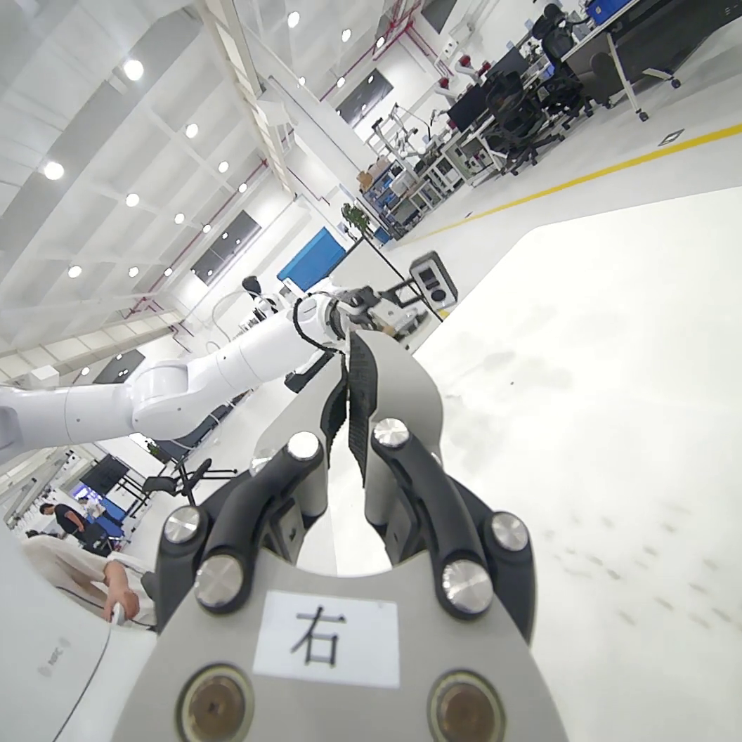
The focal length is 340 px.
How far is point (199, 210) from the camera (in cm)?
605.7
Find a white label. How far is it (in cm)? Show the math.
Position in the image: (312, 637)
Endpoints: (259, 632), (398, 646)
Size in the image = sqrt((398 - 259)**2 + (646 - 632)**2) = 140 px
True size ~ 2.2 cm
Depth = focal length * true size / size in the image = 340 * 2.2 / 140 = 5.3 cm
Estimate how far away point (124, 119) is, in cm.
340.1
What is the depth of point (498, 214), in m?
3.57
